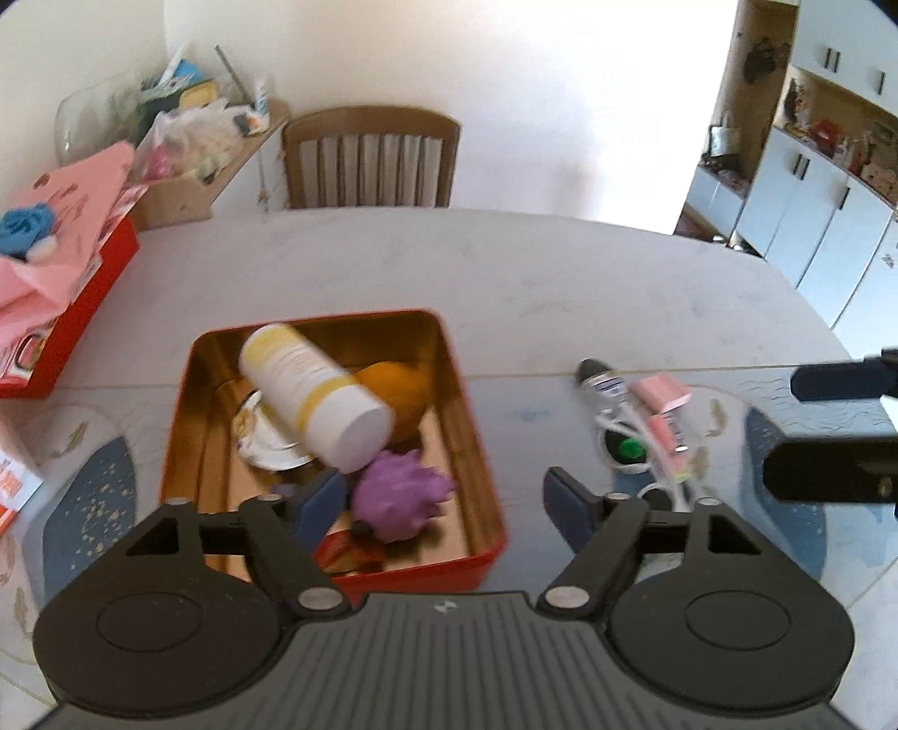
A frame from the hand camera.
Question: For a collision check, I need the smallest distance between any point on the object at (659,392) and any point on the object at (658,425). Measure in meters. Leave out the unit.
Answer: 0.01

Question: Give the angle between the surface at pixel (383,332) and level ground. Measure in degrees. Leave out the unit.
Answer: 88

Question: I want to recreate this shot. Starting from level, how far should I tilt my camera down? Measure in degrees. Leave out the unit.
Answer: 46

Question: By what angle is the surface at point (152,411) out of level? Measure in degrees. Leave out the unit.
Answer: 0

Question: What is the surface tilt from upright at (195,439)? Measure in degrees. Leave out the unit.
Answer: 2

